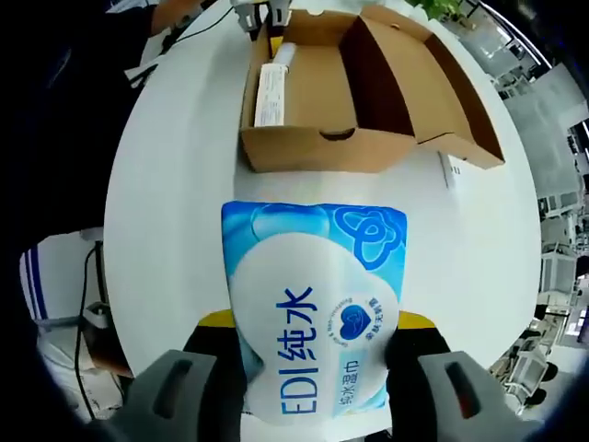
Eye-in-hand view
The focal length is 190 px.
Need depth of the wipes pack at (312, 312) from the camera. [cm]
7.0cm

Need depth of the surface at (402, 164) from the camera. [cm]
24.4cm

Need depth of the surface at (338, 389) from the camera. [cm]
6.8cm

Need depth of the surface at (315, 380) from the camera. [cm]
6.6cm

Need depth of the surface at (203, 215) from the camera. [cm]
21.2cm

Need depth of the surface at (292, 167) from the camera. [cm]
21.0cm

